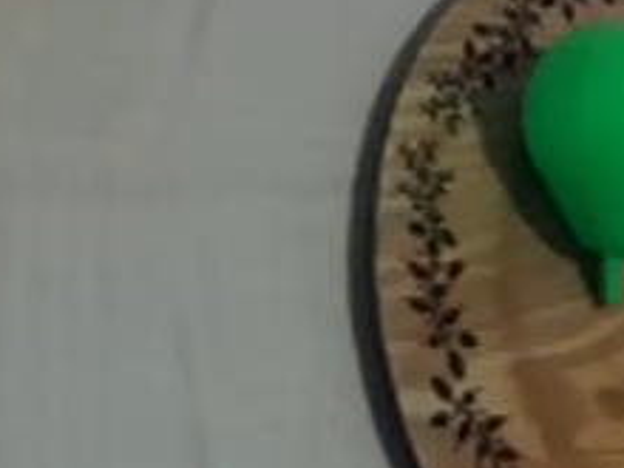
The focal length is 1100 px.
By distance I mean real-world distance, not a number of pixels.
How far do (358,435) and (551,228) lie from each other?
0.371 ft

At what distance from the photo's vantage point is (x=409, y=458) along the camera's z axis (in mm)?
361

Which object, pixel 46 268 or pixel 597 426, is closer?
pixel 46 268

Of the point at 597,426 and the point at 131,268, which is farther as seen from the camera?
the point at 597,426

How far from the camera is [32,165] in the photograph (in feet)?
1.147

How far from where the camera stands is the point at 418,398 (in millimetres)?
358

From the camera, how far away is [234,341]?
1.159 ft

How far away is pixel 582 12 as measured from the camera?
0.436m

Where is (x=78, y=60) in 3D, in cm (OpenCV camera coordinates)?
(-7.9, -6.0, 36.7)

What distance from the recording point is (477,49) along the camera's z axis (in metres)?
0.411

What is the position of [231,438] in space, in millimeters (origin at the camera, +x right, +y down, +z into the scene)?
(-25, 64, 342)

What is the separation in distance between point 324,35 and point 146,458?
0.169m

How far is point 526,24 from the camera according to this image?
42.3 cm

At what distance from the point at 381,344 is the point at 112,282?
93 mm

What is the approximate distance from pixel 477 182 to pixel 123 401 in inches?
5.96

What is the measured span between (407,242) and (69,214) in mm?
114

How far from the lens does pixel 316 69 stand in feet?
1.303

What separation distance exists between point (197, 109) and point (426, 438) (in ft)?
0.445

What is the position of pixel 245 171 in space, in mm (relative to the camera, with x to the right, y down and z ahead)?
(-23, -21, 374)

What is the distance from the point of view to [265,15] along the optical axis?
15.62 inches
